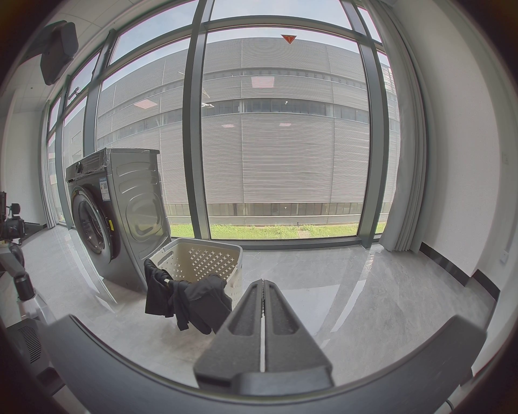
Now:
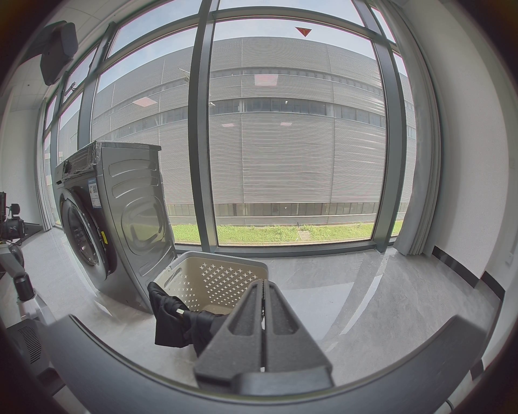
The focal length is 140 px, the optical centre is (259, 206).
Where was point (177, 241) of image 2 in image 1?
[174, 235]
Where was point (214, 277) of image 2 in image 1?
[200, 261]
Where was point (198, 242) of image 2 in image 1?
[193, 236]
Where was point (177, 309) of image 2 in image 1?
[165, 279]
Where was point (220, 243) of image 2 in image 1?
[213, 237]
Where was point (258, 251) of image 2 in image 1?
[246, 244]
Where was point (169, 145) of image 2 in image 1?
[170, 146]
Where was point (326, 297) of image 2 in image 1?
[304, 286]
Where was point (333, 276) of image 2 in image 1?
[314, 268]
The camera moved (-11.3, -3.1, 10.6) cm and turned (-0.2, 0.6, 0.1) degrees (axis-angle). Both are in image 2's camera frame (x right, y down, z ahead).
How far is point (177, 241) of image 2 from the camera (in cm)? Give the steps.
Match in image 1: (174, 235)
Lens distortion: too large to triangulate
Estimated depth ≈ 112.5 cm
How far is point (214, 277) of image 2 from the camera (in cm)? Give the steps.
Match in image 1: (200, 261)
Lens distortion: too large to triangulate
Estimated depth ≈ 56.2 cm
